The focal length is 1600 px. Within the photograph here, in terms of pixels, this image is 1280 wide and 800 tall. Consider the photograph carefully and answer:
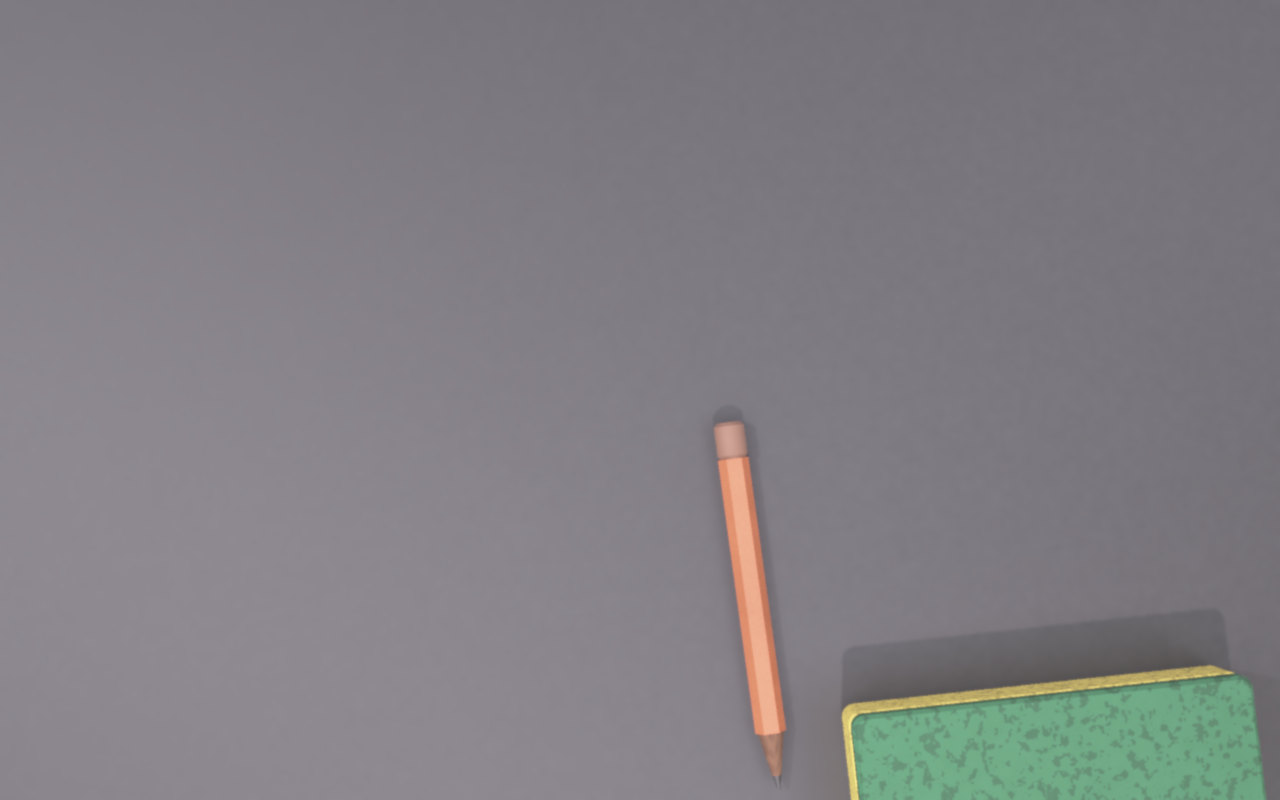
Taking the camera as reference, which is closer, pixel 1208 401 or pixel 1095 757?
pixel 1095 757

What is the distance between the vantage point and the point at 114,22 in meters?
0.443

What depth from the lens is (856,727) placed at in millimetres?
410

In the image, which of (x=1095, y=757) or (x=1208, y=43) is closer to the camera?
(x=1095, y=757)

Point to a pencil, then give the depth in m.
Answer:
[751,592], 0.428 m

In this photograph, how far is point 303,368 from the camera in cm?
43.9

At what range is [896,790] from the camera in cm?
40.9

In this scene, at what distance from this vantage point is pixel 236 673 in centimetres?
43.5

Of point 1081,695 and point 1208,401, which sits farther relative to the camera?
point 1208,401

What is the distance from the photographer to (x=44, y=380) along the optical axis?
0.439 meters

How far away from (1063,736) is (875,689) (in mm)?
51

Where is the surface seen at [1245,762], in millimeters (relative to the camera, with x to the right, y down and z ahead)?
(155, 93, 409)

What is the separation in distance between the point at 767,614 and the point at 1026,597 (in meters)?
0.071

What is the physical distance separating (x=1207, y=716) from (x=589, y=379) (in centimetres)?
18.3

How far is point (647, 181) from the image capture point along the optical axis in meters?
0.441

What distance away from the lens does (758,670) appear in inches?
16.81

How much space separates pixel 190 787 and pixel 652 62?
23.4 centimetres

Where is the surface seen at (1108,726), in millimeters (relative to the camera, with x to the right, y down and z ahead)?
(120, 83, 410)
